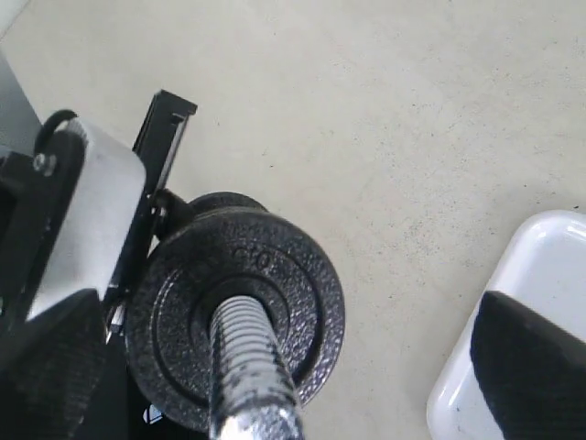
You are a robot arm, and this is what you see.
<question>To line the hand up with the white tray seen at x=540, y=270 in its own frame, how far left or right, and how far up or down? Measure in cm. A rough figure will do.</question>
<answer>Right 19 cm / down 9 cm.</answer>
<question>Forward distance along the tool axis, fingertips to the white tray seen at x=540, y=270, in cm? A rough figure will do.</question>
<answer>19 cm.</answer>
